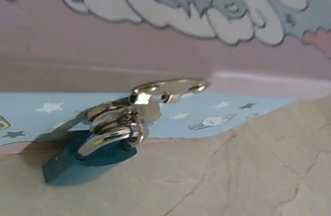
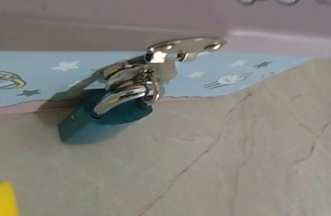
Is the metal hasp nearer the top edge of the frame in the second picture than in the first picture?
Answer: yes
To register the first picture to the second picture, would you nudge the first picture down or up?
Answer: up
